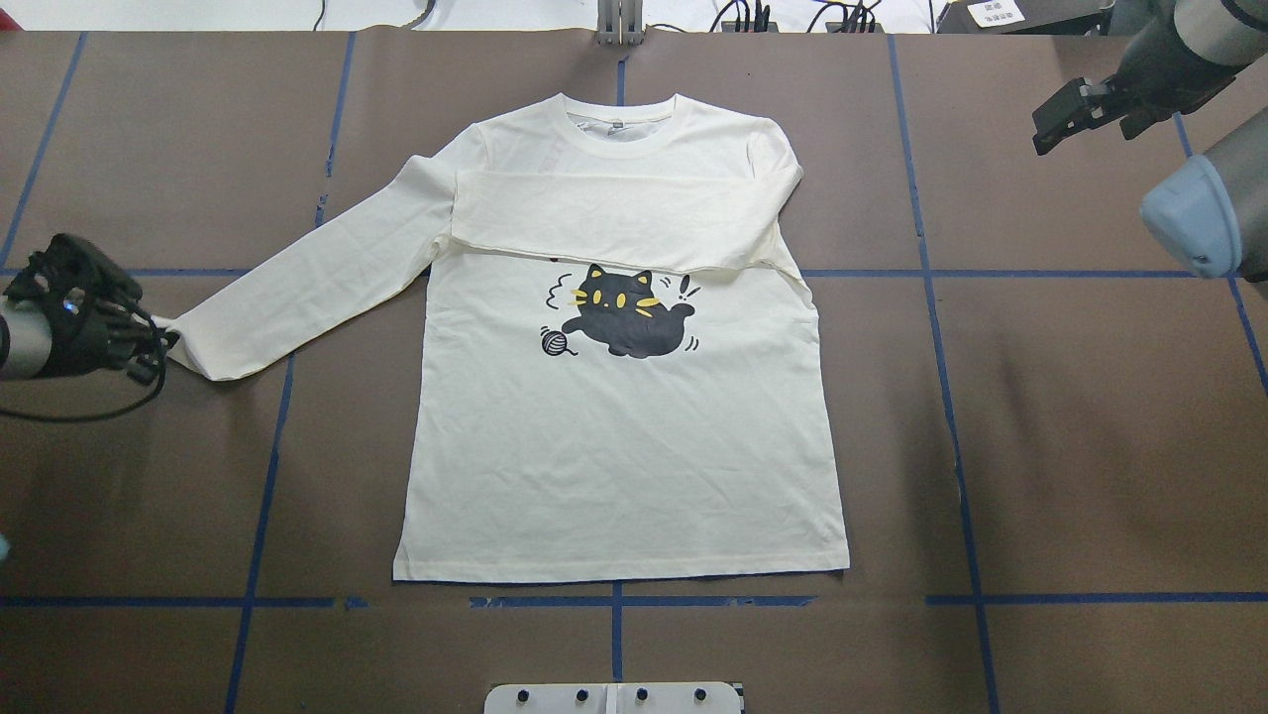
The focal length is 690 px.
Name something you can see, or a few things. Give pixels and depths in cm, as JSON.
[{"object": "aluminium frame post", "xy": [619, 22], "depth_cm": 99.0}, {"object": "white pillar with base", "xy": [614, 697], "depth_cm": 69.8}]
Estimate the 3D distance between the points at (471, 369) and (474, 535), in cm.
20.1
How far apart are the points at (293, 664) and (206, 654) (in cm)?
9.5
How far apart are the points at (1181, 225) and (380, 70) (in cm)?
97.1
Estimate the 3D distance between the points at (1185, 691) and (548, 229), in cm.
89.2
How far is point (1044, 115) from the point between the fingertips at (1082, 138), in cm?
8.9
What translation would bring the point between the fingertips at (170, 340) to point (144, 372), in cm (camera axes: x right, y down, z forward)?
3.7, 3.4, -9.5
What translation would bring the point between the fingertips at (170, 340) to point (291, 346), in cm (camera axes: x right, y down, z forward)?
10.9, 0.6, 5.9
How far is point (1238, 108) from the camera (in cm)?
100.7
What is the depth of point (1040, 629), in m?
0.755
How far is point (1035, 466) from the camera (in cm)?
81.8
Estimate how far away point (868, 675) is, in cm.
73.4
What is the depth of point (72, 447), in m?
0.810
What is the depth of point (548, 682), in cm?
71.7
